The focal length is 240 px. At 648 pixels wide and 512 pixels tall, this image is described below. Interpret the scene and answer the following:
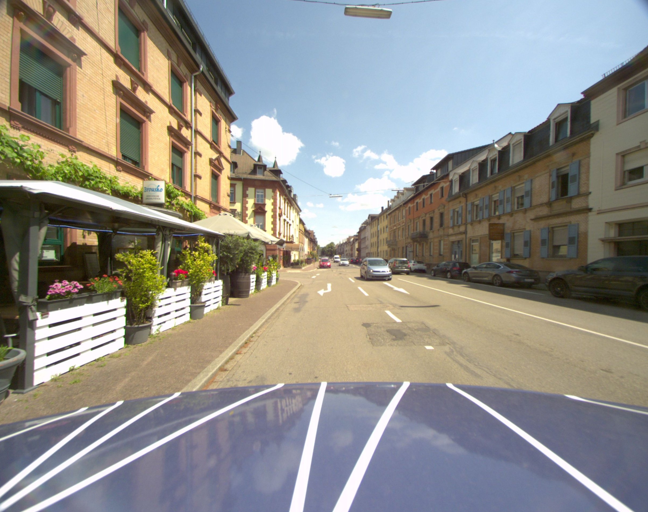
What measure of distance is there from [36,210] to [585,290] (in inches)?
551

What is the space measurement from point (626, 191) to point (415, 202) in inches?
1062

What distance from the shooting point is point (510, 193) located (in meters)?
17.9

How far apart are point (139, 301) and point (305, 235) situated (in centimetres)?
6231

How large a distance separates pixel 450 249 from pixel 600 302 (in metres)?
17.4

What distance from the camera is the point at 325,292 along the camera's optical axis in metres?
12.2

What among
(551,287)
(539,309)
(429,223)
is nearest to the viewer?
(539,309)

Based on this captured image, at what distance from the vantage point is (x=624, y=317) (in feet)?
22.8

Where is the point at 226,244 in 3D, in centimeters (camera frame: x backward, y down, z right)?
(-747, -34, -298)

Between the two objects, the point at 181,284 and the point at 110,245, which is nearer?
the point at 181,284

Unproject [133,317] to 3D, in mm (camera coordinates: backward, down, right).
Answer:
(-4175, 1059, -3260)

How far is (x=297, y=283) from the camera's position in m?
16.6

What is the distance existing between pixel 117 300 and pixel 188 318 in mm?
1995

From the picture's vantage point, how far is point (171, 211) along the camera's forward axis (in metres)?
10.4

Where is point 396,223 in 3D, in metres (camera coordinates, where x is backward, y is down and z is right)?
(-48.03, -6.45, 14.14)

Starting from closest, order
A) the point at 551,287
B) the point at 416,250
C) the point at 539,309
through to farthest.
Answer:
the point at 539,309
the point at 551,287
the point at 416,250

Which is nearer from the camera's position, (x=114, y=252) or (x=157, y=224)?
(x=157, y=224)

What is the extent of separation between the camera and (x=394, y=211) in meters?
48.0

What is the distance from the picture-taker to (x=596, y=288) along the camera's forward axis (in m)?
8.40

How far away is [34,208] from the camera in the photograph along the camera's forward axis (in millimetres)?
2575

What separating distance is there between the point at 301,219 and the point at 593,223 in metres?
48.8

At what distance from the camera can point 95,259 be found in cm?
689

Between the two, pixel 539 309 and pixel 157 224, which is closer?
pixel 157 224
